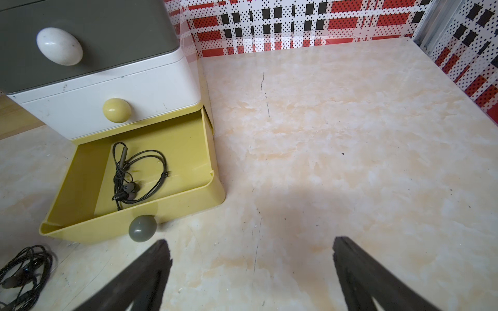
[request] fingertips—the yellow knob at pixel (116, 109) distance? Answer in a sentence.
[reply] Measured from the fingertips, the yellow knob at pixel (116, 109) is 22.6 centimetres away.
[request] how much further forward from the fingertips to the yellow bottom drawer at pixel (70, 218)
Answer in a sentence.
[reply] The fingertips would draw level with the yellow bottom drawer at pixel (70, 218) after a forward move of 10.0 centimetres.
[request] How much do I need to move up or down, in my own frame, to center the gripper on the grey drawer at pixel (123, 31)? Answer in a sentence.
[reply] The TCP, moving up or down in the tool frame to center on the grey drawer at pixel (123, 31), needs to go 11.2 centimetres up.
[request] Across and up/down, how far is the white knob at pixel (59, 46) from where the TCP is pointing? Answer in a sentence.
[reply] In the plane normal to the approach direction, the tool must move to align with the white knob at pixel (59, 46) by 17.3 centimetres to the left and 9.8 centimetres up.
